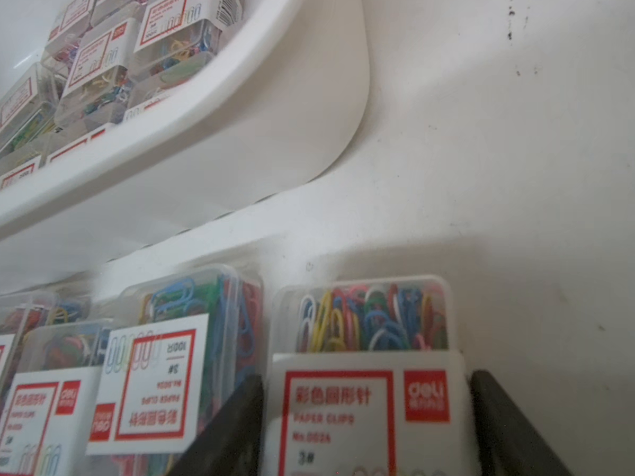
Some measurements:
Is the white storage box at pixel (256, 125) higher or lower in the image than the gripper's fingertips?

higher

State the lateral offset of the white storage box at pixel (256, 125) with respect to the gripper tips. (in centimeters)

left: 3.3 cm

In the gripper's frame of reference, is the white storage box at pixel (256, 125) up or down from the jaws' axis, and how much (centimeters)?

up: 5.7 cm

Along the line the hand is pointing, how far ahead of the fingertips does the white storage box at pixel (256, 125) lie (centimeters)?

4.0 cm

